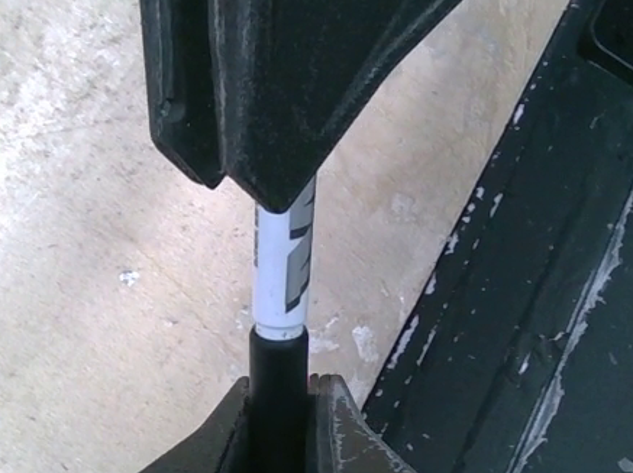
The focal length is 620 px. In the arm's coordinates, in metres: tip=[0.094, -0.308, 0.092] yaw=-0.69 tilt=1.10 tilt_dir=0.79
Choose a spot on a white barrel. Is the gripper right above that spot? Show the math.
White barrel: at (284, 271)
Going straight down, the gripper lands at: (293, 385)
Error right in the image ≈ -0.009 m
Error up in the image ≈ 0.014 m
Image right, in the arm's axes = (cos(yaw), sin(yaw)) = (cos(-0.69), sin(-0.69)) = (0.771, -0.637)
Image up, in the arm's axes = (-sin(yaw), cos(yaw)) = (0.637, 0.771)
Move = error right · image right + error up · image up = -0.009 · (0.771, -0.637) + 0.014 · (0.637, 0.771) = (0.002, 0.017) m
Goal = tip + move = (0.094, -0.308) + (0.002, 0.017) = (0.096, -0.291) m
Length of the move = √(0.002² + 0.017²) = 0.017 m
Lined up (within 0.02 m)? 0.017 < 0.02, so yes
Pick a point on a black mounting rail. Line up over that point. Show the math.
Black mounting rail: at (572, 307)
Going straight down, the gripper lands at: (293, 385)
Error right in the image ≈ 0.126 m
Error up in the image ≈ 0.042 m
Image right, in the arm's axes = (cos(yaw), sin(yaw)) = (cos(-0.69), sin(-0.69)) = (0.771, -0.637)
Image up, in the arm's axes = (-sin(yaw), cos(yaw)) = (0.637, 0.771)
Move = error right · image right + error up · image up = 0.126 · (0.771, -0.637) + 0.042 · (0.637, 0.771) = (0.124, -0.048) m
Goal = tip + move = (0.094, -0.308) + (0.124, -0.048) = (0.218, -0.356) m
Length of the move = √(0.124² + (-0.048)²) = 0.133 m
Already lined up (within 0.02 m)? 0.133 ≥ 0.02, so no
